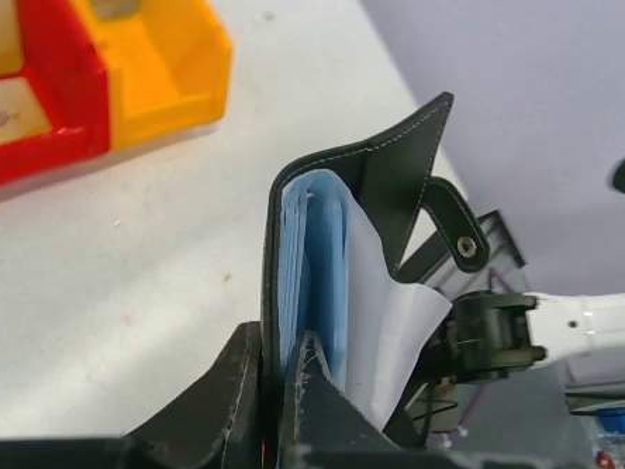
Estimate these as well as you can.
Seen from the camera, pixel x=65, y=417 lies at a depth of 37 centimeters.
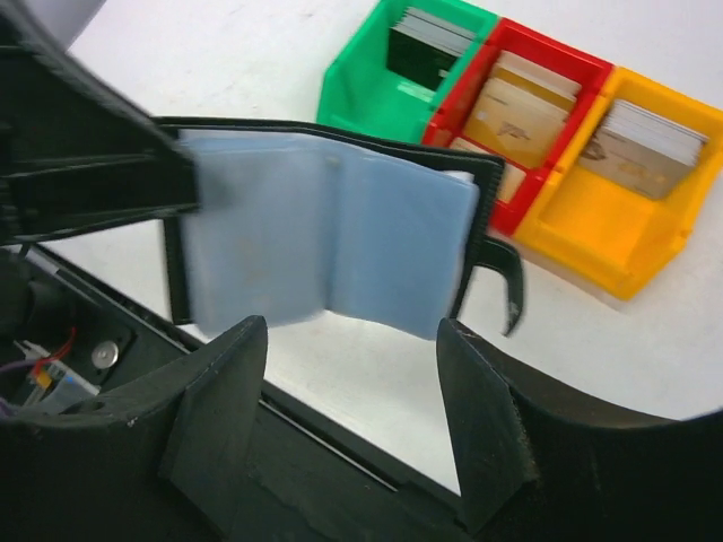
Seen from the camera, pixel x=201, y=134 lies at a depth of 18 centimeters.
